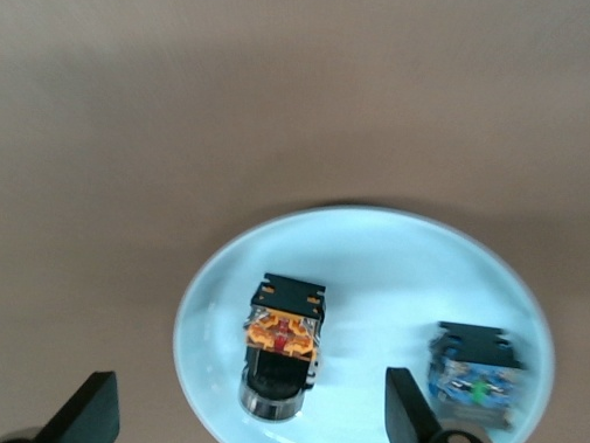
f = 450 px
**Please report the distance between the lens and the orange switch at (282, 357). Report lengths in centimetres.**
Depth: 22.0 centimetres.

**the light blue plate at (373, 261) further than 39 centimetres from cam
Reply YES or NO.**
NO

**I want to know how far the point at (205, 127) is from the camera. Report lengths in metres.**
Looks like 0.209 metres.

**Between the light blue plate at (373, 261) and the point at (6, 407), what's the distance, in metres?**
Looks like 0.278 metres.

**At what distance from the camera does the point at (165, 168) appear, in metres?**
I'd say 0.220 metres.

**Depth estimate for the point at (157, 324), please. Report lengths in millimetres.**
It's roughly 263 millimetres from the lens.

